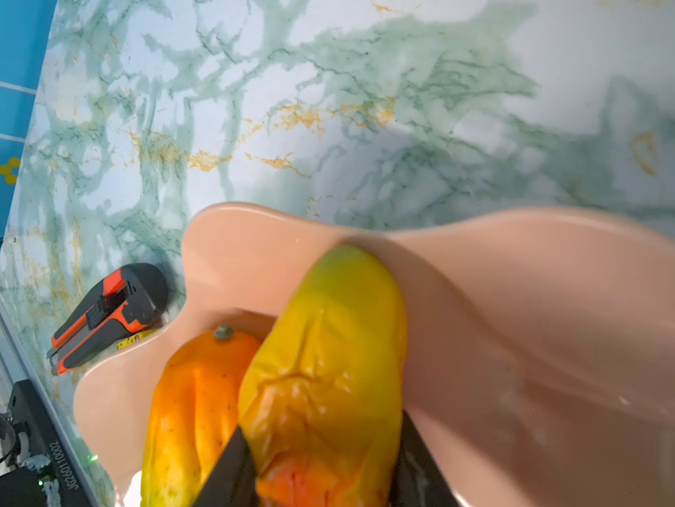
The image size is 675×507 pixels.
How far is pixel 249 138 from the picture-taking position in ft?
0.59

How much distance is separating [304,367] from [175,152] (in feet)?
0.60

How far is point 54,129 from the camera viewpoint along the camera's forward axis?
296mm

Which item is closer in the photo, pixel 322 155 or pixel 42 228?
pixel 322 155

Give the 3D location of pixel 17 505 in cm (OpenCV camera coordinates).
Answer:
(-22.5, 16.3, 24.4)

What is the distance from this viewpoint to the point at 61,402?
11.21 inches

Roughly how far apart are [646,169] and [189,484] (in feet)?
0.52

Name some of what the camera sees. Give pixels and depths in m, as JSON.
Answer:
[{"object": "orange-red elongated fruit", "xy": [326, 349], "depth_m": 0.075}, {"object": "orange-black utility knife", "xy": [108, 315], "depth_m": 0.217}]

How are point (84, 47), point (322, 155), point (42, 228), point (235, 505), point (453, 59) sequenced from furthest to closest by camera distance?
point (42, 228)
point (84, 47)
point (322, 155)
point (453, 59)
point (235, 505)

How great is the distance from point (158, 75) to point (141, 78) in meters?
0.02

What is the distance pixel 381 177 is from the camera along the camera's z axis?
0.14 m

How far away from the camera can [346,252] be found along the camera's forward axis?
89 millimetres

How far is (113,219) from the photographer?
0.805 ft

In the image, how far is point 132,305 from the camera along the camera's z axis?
0.20 metres

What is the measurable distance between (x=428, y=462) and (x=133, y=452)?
0.402 feet

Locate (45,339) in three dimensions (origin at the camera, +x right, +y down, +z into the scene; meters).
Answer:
(-0.259, 0.071, 0.301)

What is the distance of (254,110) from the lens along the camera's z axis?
0.18m
